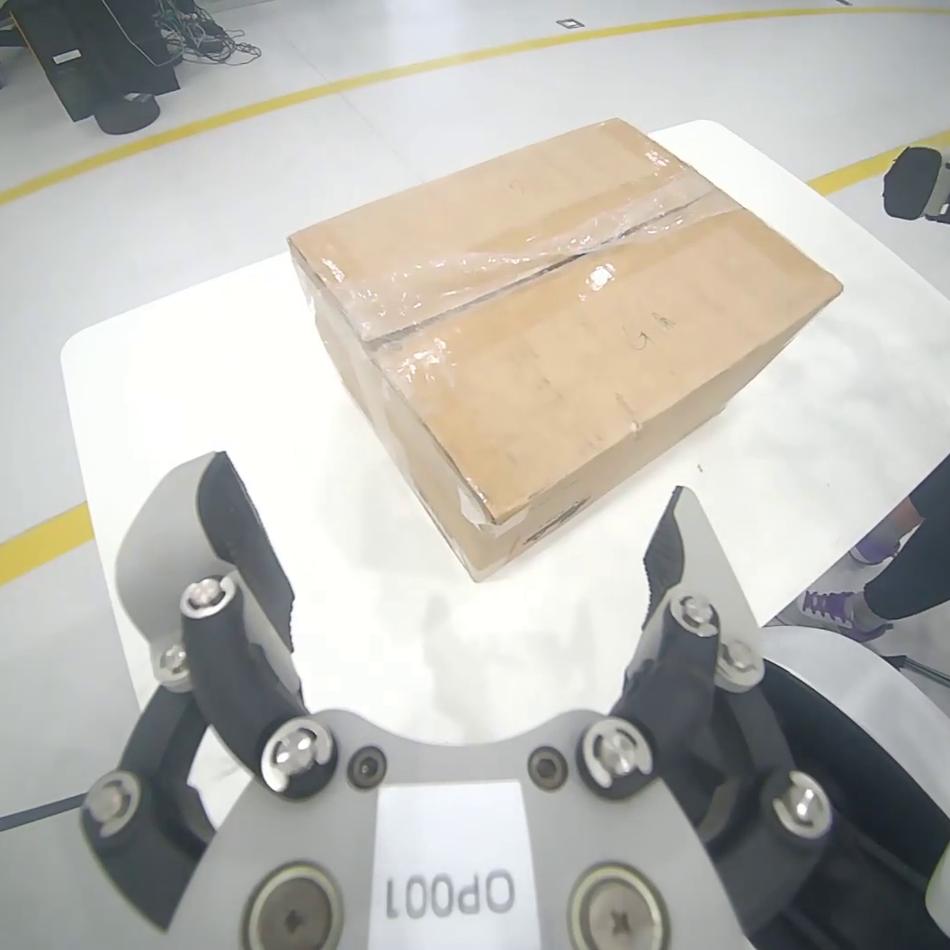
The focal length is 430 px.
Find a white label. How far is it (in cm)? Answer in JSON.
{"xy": [452, 879], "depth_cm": 4.8}
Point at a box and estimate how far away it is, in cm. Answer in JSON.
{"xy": [536, 318], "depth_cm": 25.3}
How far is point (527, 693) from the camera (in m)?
0.32
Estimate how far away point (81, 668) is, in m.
0.82
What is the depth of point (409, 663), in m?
0.32
